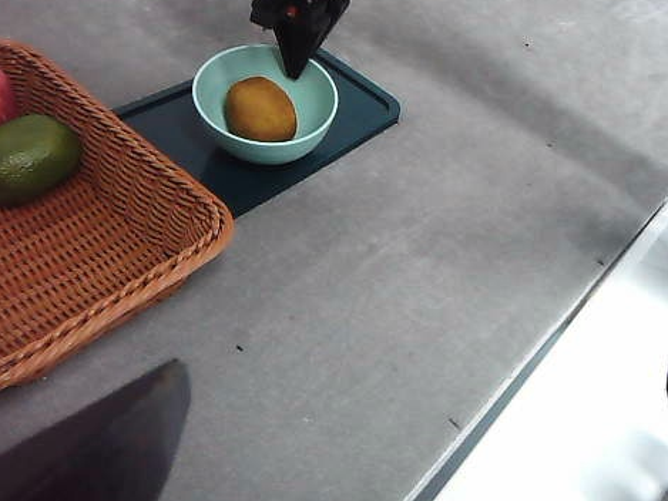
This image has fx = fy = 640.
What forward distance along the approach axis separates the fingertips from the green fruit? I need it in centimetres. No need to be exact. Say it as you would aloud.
Thirty-four centimetres
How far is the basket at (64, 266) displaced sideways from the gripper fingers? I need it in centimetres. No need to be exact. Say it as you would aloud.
Left: twenty-six centimetres
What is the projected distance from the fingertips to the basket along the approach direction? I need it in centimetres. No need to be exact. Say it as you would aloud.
Thirty-one centimetres
